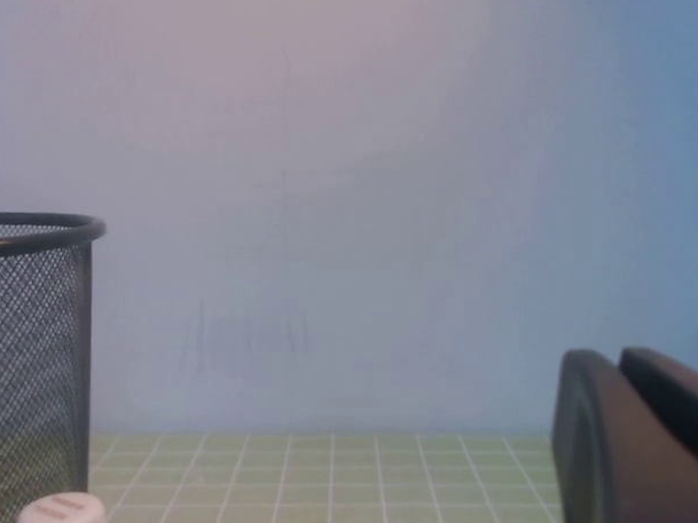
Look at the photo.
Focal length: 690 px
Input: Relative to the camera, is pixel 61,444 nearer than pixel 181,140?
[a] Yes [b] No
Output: a
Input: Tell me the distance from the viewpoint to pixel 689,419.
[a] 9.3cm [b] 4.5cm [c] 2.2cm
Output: a
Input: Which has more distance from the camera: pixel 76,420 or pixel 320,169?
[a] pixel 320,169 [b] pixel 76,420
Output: a
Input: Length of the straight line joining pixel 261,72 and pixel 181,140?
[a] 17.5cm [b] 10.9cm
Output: b
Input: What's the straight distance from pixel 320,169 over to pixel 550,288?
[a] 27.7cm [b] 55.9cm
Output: a
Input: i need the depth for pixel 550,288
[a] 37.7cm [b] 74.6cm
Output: b
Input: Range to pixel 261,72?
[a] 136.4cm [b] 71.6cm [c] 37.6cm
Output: b
